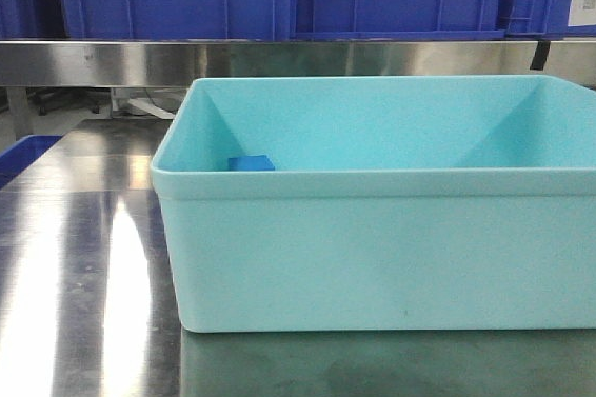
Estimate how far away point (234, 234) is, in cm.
26.2
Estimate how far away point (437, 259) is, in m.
0.273
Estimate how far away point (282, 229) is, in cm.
26.2
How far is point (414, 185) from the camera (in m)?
0.250
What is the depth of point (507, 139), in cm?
48.3
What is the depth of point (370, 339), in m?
0.295
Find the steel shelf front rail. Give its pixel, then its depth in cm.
(68, 63), 68.6 cm
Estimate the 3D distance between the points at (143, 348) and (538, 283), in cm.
21.7
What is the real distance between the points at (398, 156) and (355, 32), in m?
0.432
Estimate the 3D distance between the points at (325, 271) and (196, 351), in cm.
8.9
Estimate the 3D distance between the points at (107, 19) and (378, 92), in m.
0.464
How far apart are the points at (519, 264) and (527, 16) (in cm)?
74.5
